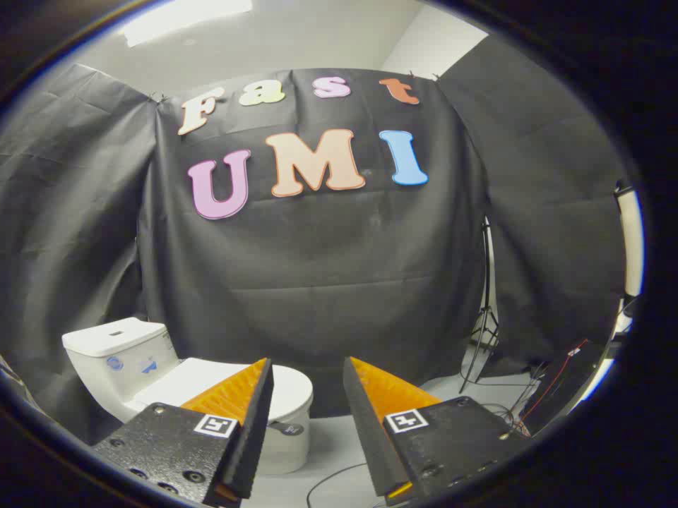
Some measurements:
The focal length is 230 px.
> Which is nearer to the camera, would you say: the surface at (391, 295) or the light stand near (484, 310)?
the surface at (391, 295)
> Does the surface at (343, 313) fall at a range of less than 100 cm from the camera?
yes
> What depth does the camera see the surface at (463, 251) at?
84.6 cm
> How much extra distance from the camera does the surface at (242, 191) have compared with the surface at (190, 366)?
22.5 cm
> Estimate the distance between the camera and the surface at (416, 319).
79.6 cm
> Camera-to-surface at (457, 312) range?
87.9 cm
